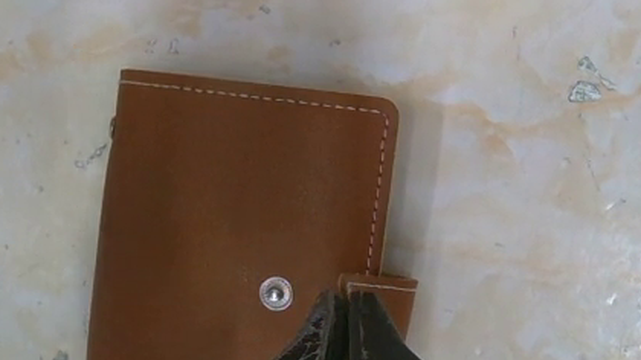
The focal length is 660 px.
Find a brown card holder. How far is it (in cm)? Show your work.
Location: (249, 165)
Edges: (98, 244), (377, 276)
Span in the image = sqrt((377 - 98)**2 + (276 - 244)**2) = 281 px
Actual span ~ 7.7 cm
Depth = focal length * actual span / span in the image = 660 * 7.7 / 281 = 18.1 cm
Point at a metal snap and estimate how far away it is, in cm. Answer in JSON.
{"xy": [277, 290], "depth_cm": 17.1}
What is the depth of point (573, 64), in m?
0.173
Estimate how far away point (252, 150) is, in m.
0.170
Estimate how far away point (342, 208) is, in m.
0.167
